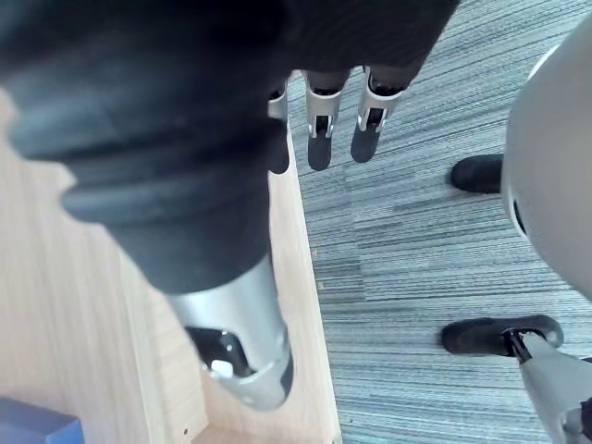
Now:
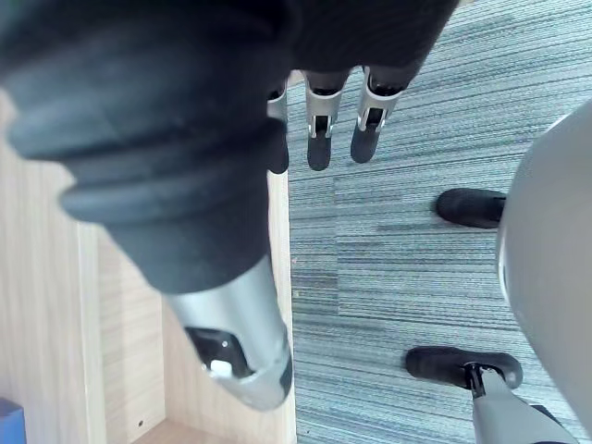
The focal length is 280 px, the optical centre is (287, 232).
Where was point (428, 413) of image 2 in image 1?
[472, 387]
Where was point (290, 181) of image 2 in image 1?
[301, 176]
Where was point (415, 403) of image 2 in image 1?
[457, 379]
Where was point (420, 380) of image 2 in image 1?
[459, 355]
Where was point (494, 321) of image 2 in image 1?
[526, 284]
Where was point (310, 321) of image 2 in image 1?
[338, 310]
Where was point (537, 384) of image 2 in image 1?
[579, 342]
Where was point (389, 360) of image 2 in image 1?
[424, 338]
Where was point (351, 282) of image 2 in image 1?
[375, 266]
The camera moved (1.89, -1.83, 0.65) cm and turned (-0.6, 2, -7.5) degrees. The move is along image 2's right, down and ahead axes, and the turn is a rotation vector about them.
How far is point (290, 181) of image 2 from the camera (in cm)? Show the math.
Match in image 1: (301, 176)
Lens distortion: small
Corrected for the turn = (301, 176) rotated by (0.6, -2, 7.5) degrees = (299, 175)
Parallax in x = 299 − 290 = 9 px, too small to triangulate
Estimated depth ≈ 66.4 cm
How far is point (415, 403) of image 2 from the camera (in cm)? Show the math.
Match in image 1: (457, 379)
Lens distortion: small
Corrected for the turn = (457, 379) rotated by (0.6, -2, 7.5) degrees = (423, 392)
Parallax in y = 392 − 403 = -11 px
Pixels from centre = 392 − 232 = 160 px
Depth = (focal length × move down − pixels from centre × move ahead) ÷ parallax = (280 × (-1.83) − 160 × 0.65) ÷ (-11) = (-512.4 − 104) ÷ (-11) = -616.4 ÷ (-11) = 56.0 cm
